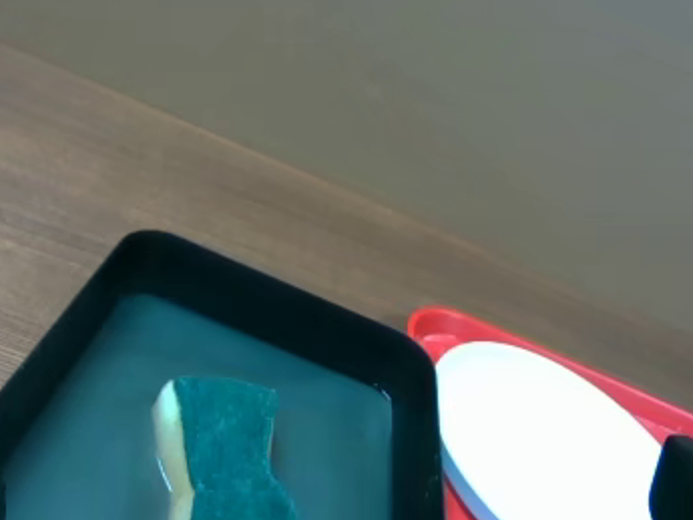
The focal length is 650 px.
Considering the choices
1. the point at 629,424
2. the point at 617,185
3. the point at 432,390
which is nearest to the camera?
the point at 432,390

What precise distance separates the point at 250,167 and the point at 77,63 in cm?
18.5

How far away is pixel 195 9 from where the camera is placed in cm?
55.1

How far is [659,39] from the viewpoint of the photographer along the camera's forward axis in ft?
1.797

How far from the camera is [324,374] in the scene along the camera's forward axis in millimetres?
383

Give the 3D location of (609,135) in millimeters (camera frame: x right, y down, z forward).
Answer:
(238, -113, 592)

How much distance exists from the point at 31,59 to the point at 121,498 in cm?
45.0

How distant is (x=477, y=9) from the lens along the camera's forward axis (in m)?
0.542

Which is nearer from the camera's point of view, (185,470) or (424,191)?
(185,470)

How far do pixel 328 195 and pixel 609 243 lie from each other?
0.929 feet

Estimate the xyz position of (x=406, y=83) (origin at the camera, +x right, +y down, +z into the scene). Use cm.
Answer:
(5.3, -15.7, 57.6)

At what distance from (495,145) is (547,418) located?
0.859 feet

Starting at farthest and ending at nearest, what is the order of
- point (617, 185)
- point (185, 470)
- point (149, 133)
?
point (617, 185) → point (149, 133) → point (185, 470)

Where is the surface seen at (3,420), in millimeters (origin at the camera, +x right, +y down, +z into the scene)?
(-131, 61, 245)

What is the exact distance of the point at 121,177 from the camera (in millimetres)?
470

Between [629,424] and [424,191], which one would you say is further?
[424,191]

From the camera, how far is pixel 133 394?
0.310m

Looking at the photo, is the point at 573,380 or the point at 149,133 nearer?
the point at 573,380

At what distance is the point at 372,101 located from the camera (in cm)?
58.6

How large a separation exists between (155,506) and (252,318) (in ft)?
0.419

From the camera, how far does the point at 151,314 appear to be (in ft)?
1.183

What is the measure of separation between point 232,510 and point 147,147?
0.352m

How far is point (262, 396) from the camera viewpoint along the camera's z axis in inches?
12.04
